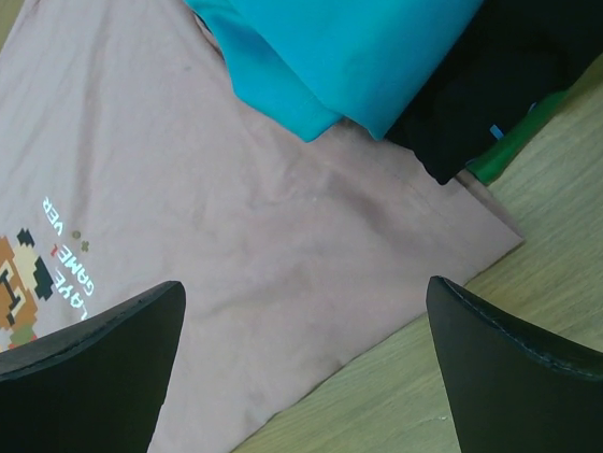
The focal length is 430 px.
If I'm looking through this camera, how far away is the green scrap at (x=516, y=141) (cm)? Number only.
20.3
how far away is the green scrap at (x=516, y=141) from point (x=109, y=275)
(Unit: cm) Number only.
32.3
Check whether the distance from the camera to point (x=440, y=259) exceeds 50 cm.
No
